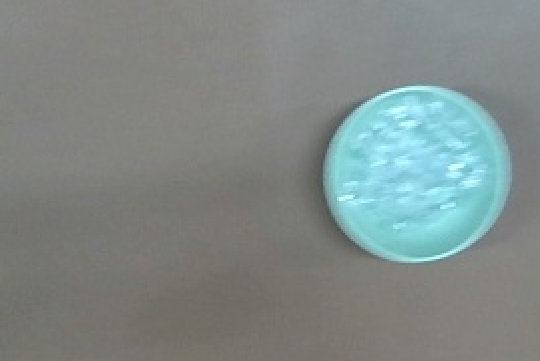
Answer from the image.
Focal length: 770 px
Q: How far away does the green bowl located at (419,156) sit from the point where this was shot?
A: 23.7 inches.
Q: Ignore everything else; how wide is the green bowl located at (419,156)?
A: 5.5 inches.
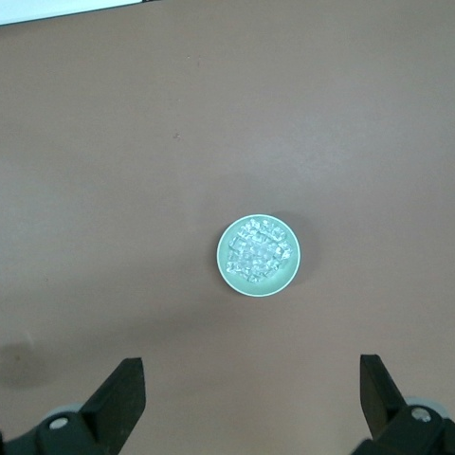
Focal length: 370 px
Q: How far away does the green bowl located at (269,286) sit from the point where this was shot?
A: 24.1 inches.
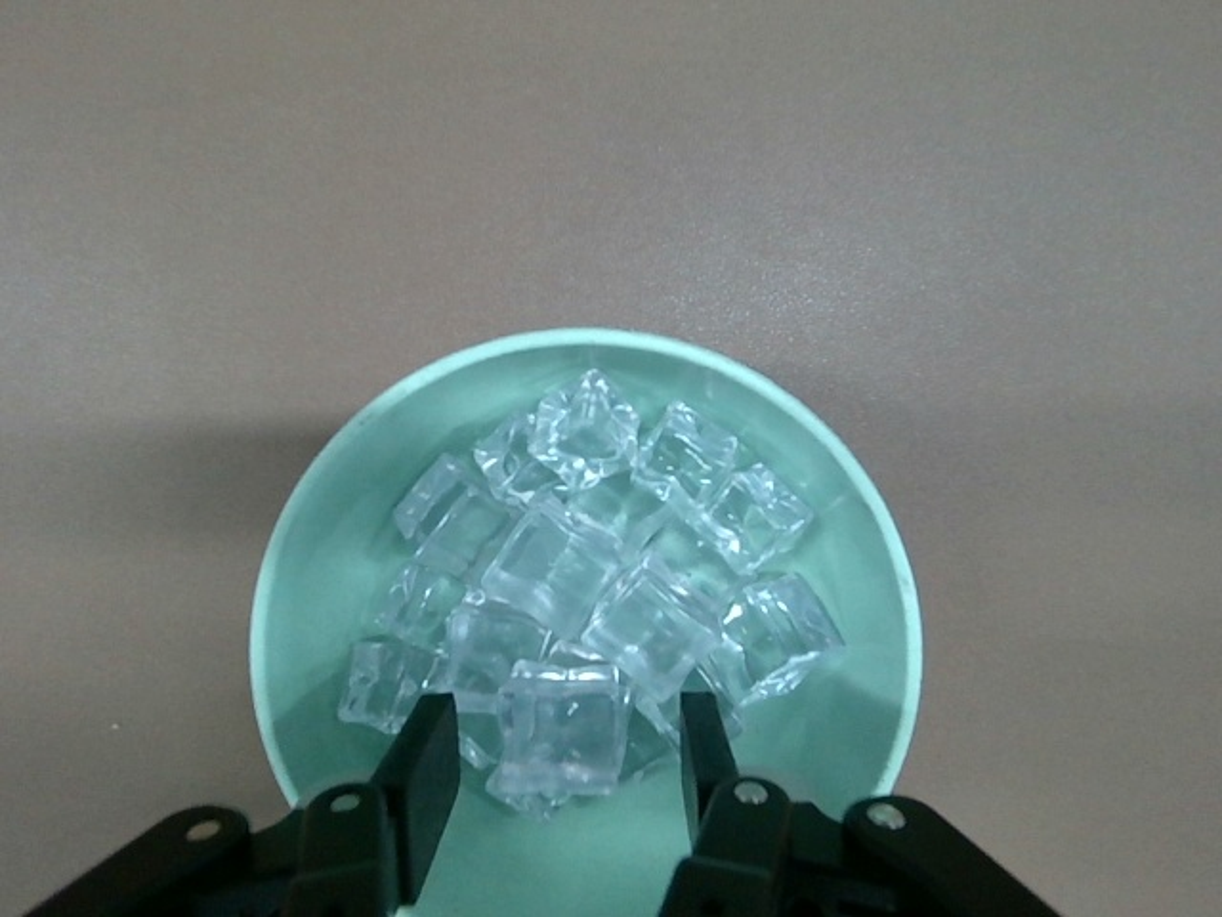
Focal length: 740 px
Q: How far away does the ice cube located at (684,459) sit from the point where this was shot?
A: 6.5 inches.
